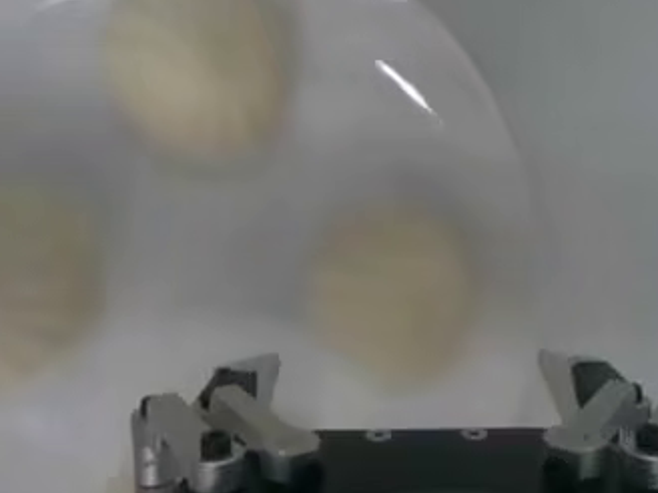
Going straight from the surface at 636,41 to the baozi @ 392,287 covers 20.7 cm.
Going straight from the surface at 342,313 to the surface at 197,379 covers 7.0 cm.
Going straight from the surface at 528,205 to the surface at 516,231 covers 1.6 cm.
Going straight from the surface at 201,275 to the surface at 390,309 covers 8.8 cm.
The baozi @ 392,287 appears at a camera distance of 31.4 cm.
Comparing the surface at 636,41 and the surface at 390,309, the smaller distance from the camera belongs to the surface at 390,309.
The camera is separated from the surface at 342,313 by 30.9 cm.
